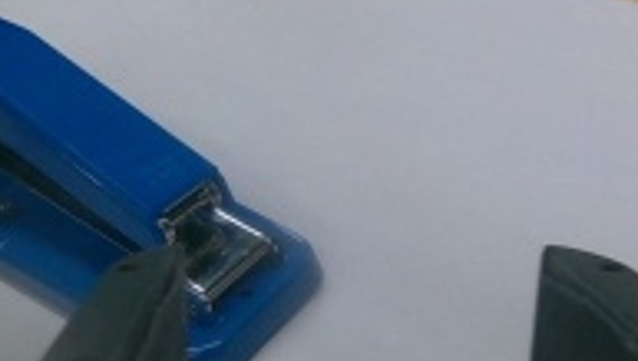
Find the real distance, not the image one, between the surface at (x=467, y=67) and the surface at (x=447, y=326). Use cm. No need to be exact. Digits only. 12
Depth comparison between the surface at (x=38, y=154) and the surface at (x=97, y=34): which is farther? surface at (x=97, y=34)
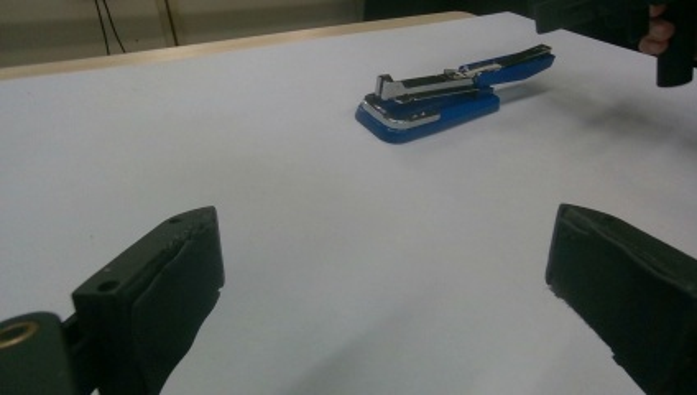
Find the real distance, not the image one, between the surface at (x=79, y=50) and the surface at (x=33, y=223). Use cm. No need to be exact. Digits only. 129
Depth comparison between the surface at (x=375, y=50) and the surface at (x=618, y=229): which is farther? surface at (x=375, y=50)
